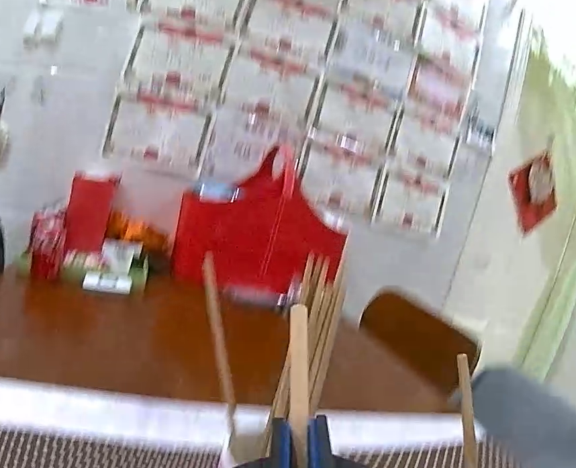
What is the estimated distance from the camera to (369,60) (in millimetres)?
1181

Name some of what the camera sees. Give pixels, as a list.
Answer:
- chopstick [300, 361]

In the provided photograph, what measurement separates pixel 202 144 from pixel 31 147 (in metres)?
0.460

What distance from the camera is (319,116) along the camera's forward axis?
1169 mm

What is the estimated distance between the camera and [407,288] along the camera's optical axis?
1.389 meters

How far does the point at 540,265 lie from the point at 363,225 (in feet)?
3.623

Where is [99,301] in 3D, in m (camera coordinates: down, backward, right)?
(0.106, -0.677, -0.337)

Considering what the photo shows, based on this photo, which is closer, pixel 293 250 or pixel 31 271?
pixel 31 271

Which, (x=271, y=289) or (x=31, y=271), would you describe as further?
(x=271, y=289)

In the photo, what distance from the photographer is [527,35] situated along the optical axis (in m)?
1.347

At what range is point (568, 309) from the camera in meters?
1.772

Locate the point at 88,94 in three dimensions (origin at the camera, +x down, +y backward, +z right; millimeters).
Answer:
(-388, -951, -508)

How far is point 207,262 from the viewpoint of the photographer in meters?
0.929

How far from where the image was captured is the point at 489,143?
4.550 feet

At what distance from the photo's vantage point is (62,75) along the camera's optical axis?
91.7 cm

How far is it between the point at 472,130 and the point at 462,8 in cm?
46.9

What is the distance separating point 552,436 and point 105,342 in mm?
733

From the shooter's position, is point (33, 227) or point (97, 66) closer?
point (33, 227)
